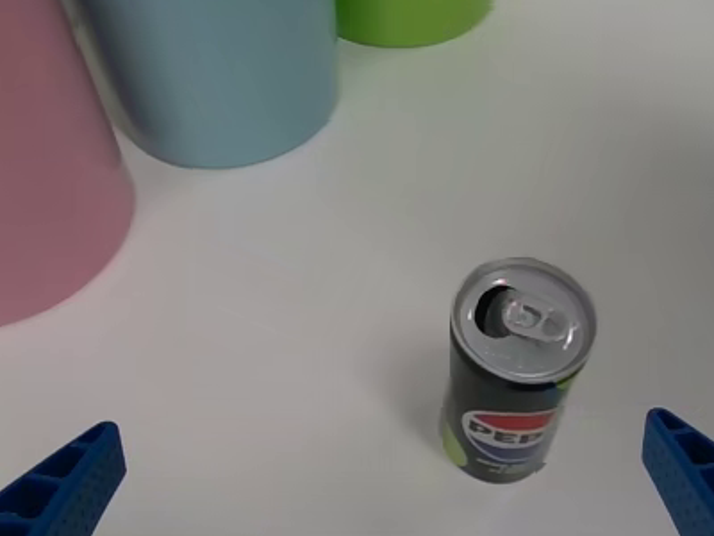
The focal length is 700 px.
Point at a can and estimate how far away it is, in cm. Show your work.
Pixel: (516, 343)
Edge pixels: (452, 347), (567, 393)
Apparent span = sqrt((567 - 452)^2 + (393 - 347)^2) = 124 px
Physical span ≈ 4.4 cm
Depth = focal length * physical span / apparent span = 700 * 4.4 / 124 = 24.8 cm
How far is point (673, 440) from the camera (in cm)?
13.3
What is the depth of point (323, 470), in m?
0.321
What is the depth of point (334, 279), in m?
0.389
